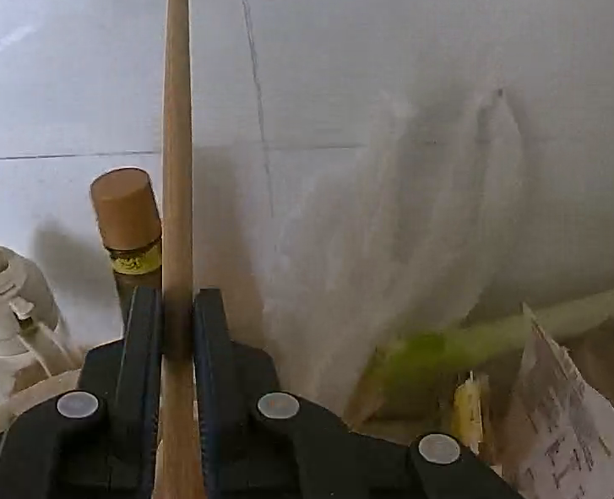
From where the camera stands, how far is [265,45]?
0.790 feet

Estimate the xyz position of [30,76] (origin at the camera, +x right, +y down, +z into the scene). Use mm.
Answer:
(-155, -97, 255)

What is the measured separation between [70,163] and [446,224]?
0.223m

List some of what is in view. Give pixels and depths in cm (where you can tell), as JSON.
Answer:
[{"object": "leek", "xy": [518, 323]}, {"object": "light wooden chopstick", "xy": [178, 121], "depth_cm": 13.3}]

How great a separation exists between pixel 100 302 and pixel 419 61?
0.273m

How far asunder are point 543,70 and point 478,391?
0.159 meters

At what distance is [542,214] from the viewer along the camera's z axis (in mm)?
288

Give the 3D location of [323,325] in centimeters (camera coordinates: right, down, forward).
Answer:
(1.1, 4.7, 32.1)

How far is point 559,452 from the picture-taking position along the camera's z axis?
0.236 metres

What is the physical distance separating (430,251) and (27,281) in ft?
0.786

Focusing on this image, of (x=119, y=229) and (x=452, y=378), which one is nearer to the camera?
(x=119, y=229)

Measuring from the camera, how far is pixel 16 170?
29.6cm

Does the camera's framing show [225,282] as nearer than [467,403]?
No

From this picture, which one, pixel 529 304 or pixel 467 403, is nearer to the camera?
pixel 467 403

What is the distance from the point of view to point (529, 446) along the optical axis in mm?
267

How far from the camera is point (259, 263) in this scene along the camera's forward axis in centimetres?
32.4

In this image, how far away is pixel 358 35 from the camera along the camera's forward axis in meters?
0.235

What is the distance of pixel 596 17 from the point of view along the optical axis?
8.58 inches
